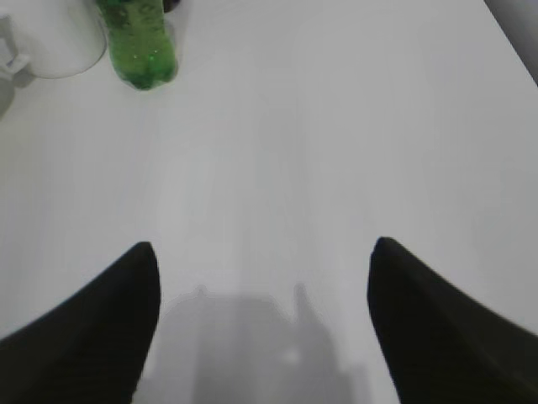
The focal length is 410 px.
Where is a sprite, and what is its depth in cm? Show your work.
Pixel: (139, 43)
Endpoints: (108, 48), (169, 33)
Size in pixels = sqrt((169 - 108)^2 + (48 - 33)^2) = 63 px
True size: about 5.1 cm
Depth = focal length * true size / size in pixels = 410 * 5.1 / 63 = 33.2 cm
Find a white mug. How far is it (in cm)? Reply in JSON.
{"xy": [46, 38], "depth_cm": 35.0}
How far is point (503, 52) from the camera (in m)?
0.400
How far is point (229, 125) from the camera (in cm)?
35.1
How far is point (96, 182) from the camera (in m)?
0.320
